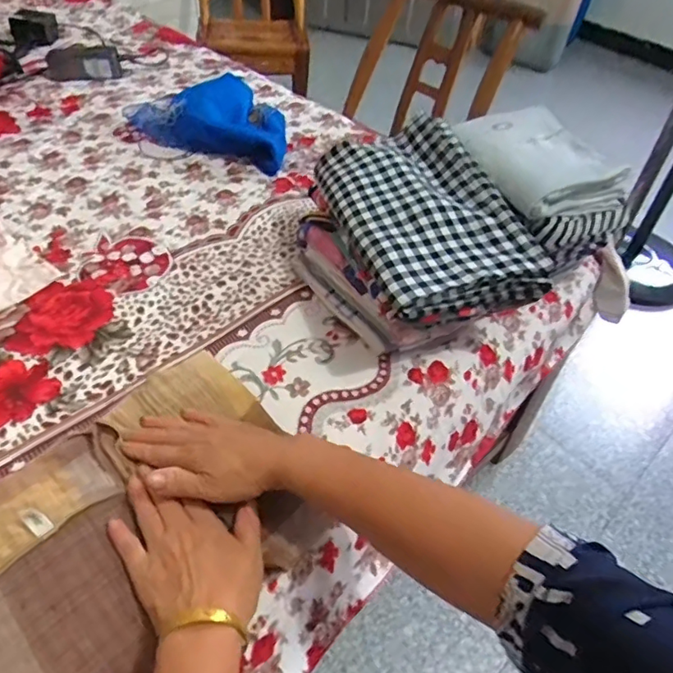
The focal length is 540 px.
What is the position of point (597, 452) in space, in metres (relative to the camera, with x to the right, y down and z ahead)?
(0.525, 0.233, 1.092)

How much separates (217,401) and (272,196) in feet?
1.24

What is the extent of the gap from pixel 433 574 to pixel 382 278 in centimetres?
25.9

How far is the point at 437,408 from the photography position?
55.4cm

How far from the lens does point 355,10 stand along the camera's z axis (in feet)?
7.23

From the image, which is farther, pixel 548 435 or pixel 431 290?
pixel 548 435

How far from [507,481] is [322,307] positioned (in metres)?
0.62

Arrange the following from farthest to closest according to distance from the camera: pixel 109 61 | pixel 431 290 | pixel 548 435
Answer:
1. pixel 548 435
2. pixel 109 61
3. pixel 431 290

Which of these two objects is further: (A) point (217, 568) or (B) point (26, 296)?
(B) point (26, 296)

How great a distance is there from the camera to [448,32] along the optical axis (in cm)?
114.8

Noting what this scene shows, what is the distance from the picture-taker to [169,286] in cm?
64.9

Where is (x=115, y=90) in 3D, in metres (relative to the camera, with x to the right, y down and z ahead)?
(-0.400, -0.444, 0.983)

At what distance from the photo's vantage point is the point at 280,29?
66.18 inches

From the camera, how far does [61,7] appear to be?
122.1 cm

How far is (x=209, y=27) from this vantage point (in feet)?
5.41

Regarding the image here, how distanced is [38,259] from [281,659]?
523mm

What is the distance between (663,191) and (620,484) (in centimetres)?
78.2

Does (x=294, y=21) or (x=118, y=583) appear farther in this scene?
(x=294, y=21)

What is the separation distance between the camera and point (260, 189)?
799mm

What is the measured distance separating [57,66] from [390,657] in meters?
1.16

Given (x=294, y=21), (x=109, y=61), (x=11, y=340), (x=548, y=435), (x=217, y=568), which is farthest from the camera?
(x=294, y=21)

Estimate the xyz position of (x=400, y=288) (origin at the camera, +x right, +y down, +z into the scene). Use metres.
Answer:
(0.058, -0.044, 0.493)

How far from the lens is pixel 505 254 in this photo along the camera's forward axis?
0.53 metres
